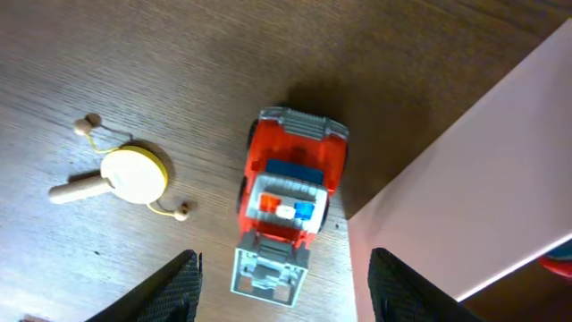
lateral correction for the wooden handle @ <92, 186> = left
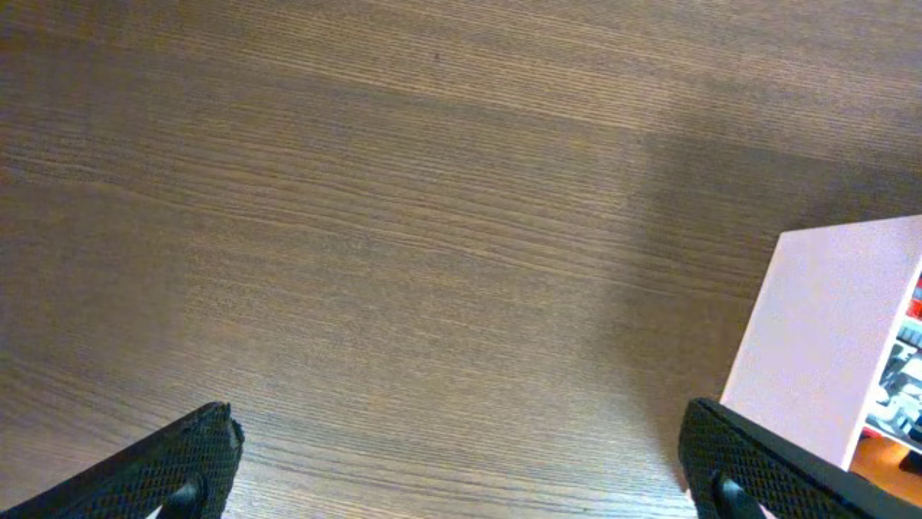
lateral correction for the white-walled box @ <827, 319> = right
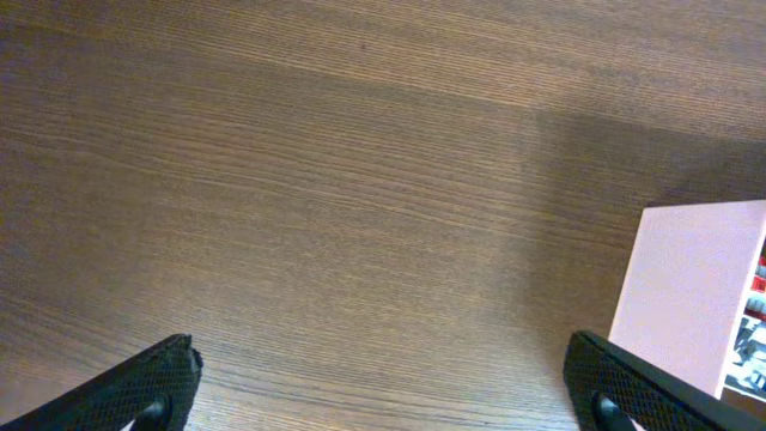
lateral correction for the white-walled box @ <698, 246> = right
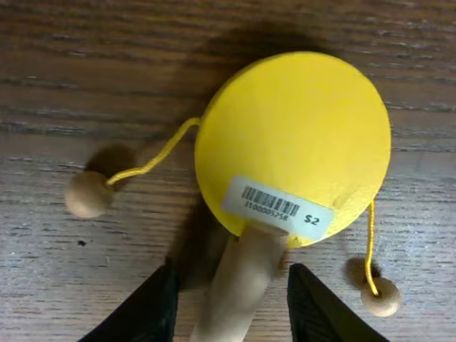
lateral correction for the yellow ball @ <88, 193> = left
